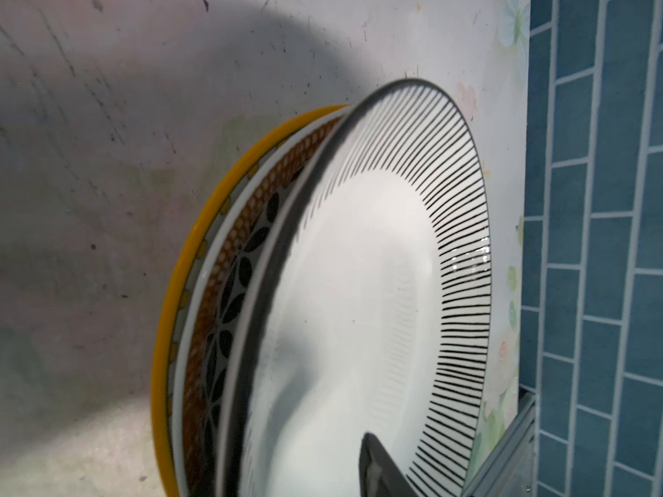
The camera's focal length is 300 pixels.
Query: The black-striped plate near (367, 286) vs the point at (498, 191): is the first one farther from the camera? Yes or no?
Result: No
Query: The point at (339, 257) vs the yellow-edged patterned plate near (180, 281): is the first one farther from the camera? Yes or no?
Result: Yes
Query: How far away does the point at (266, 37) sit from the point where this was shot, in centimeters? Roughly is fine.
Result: Approximately 14 centimeters.
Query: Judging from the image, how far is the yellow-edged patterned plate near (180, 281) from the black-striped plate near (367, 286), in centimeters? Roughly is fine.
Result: My estimate is 9 centimeters.
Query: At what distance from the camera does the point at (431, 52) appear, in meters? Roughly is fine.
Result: Its depth is about 0.23 meters.
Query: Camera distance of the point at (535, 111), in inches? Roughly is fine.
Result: Estimated at 17 inches.
